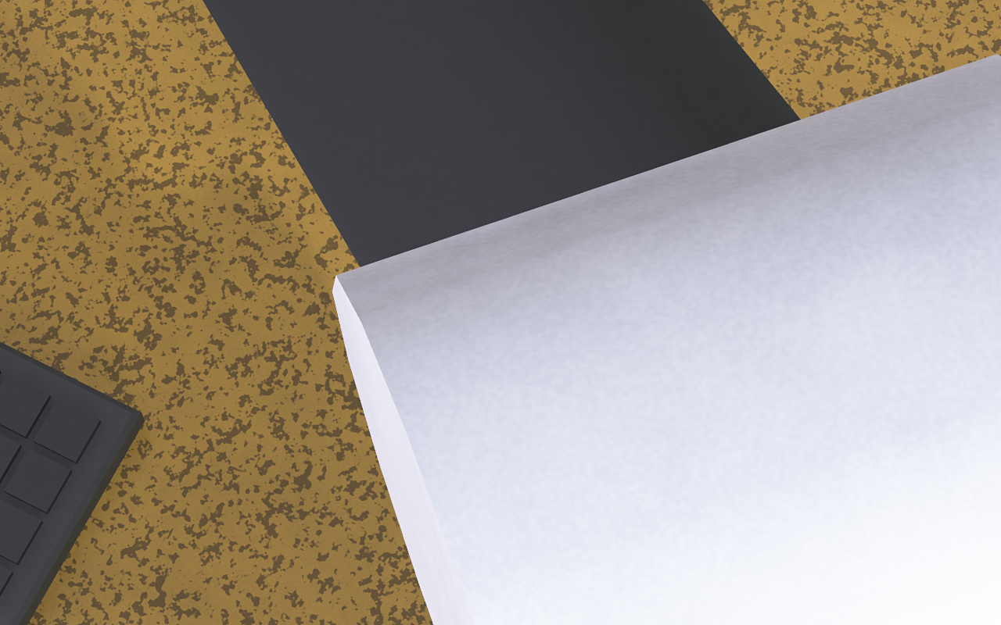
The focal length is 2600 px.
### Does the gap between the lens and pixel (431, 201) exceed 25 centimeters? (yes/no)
Yes

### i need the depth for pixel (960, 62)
91.7 centimeters

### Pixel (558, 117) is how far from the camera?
30.7 centimeters

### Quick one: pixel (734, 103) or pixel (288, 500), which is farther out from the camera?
Pixel (288, 500)

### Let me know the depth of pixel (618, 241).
27.9 centimeters

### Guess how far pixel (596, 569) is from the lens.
26.2 centimeters

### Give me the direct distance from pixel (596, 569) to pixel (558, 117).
6.6 centimeters

